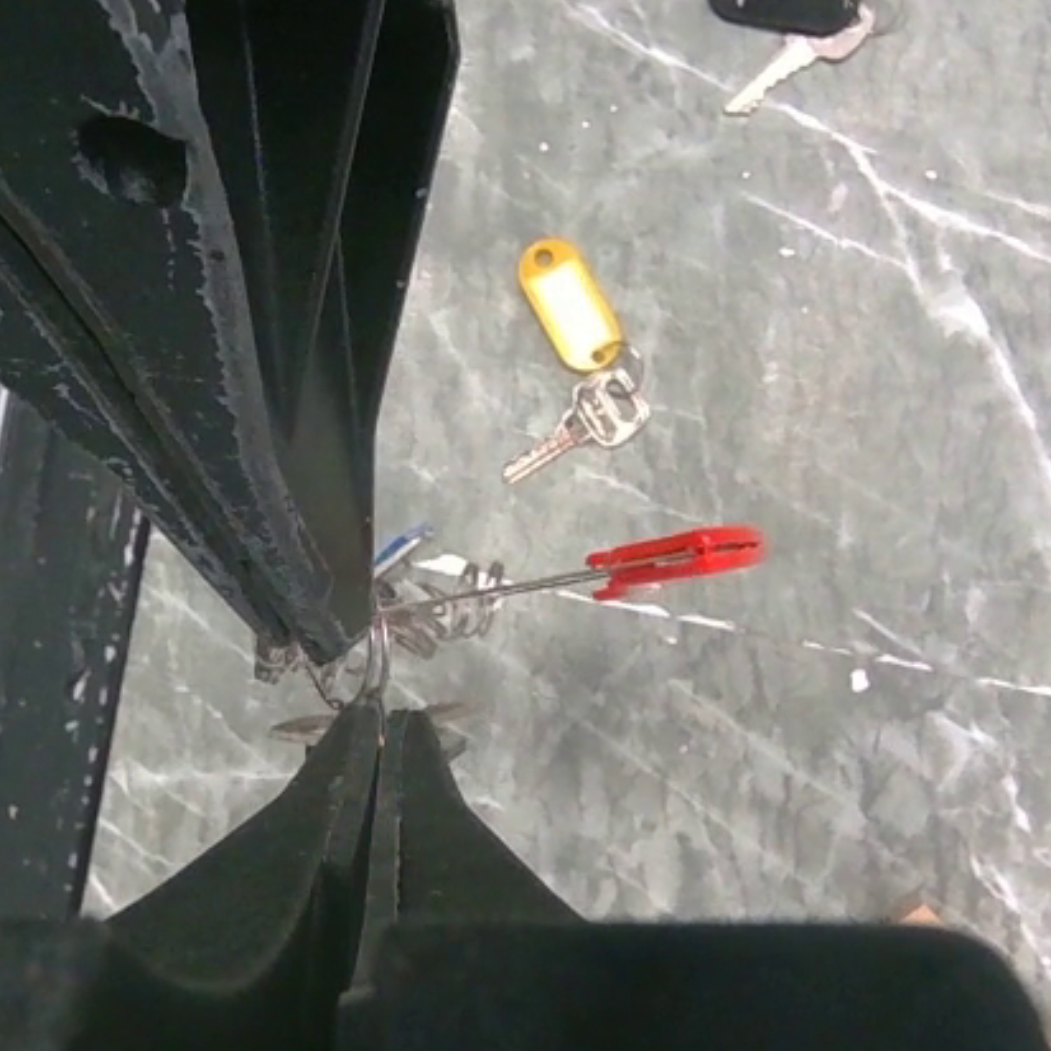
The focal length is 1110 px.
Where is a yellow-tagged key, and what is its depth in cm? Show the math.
Location: (561, 286)
Opposite edges: (534, 243), (605, 367)
Apparent size = √((605 - 534)² + (367 - 243)²) = 143 px
Actual size ≈ 5.0 cm
Depth = focal length · actual size / apparent size = 1110 · 5.0 / 143 = 38.8 cm
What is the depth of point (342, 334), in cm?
13.7
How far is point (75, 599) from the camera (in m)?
0.416
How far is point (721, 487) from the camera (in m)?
0.368
